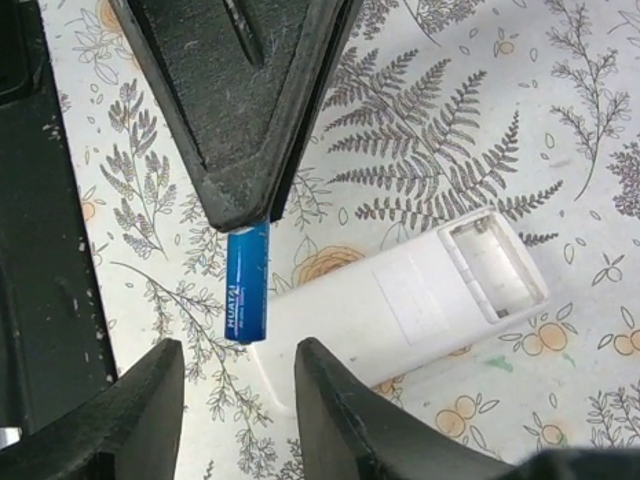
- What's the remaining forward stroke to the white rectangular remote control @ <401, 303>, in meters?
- Around 0.077 m.
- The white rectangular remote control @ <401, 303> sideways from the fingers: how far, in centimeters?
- Right: 7.1 cm.
